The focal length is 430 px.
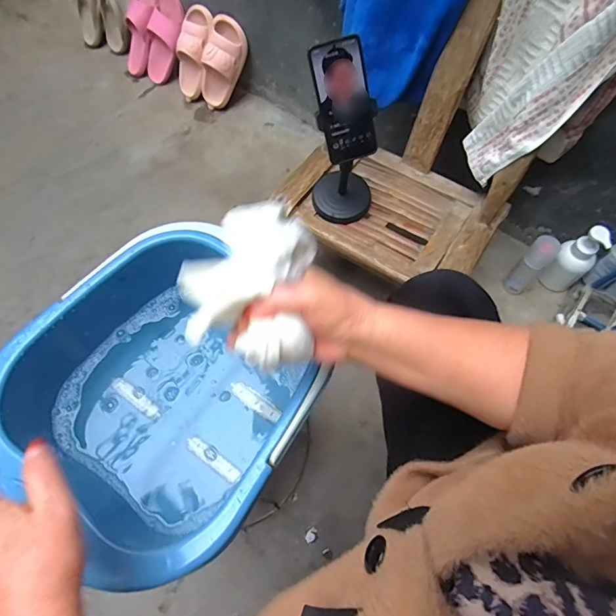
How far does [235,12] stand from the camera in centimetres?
114.3

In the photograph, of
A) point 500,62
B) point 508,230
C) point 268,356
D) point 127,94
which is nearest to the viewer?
point 268,356

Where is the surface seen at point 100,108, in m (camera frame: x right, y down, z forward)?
(-0.651, -0.626, 1.356)

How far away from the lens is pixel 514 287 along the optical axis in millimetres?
1005

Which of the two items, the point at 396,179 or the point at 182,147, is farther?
the point at 182,147

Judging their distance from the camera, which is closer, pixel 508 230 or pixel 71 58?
pixel 508 230

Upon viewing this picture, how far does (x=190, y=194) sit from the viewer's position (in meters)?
1.18

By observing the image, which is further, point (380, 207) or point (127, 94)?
point (127, 94)

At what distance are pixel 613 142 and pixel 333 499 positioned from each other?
854mm

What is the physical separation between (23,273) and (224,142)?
643 mm

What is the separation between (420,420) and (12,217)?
1191 mm

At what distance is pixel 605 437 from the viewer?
23.9 centimetres

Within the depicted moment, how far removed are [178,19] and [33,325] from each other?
114.2cm

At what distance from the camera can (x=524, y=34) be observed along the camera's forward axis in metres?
0.65

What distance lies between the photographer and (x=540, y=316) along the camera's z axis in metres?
1.03

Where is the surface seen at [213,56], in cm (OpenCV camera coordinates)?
(-25.8, -68.8, 118.3)

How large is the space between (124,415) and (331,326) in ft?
1.17

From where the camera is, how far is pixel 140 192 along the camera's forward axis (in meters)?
1.17

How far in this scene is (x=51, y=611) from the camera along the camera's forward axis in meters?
0.26

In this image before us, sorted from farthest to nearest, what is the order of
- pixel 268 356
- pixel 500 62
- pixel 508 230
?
1. pixel 508 230
2. pixel 500 62
3. pixel 268 356

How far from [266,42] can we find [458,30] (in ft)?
2.10

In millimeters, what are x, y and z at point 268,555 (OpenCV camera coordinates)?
(-73, 456, 796)

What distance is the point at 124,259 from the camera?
20.80 inches
